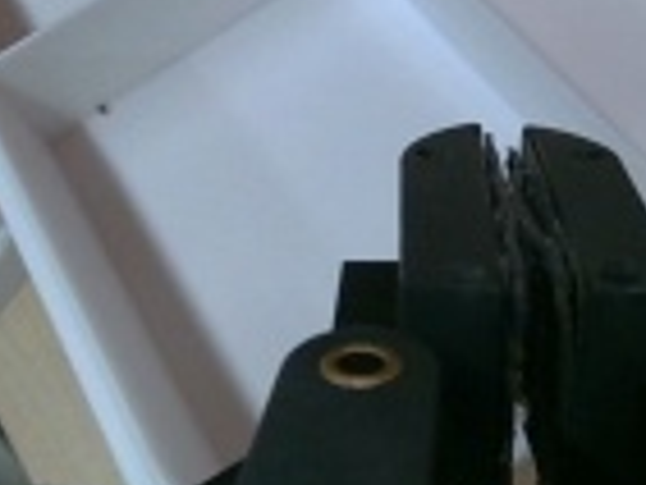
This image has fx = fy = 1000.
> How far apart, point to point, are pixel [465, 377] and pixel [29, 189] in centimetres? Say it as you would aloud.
eleven centimetres
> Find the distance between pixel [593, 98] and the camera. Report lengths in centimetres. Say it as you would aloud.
sixteen centimetres
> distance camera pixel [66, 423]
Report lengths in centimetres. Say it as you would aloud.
twenty-nine centimetres
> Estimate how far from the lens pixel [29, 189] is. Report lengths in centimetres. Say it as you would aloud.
seventeen centimetres
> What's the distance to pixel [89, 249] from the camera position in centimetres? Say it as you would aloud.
eighteen centimetres
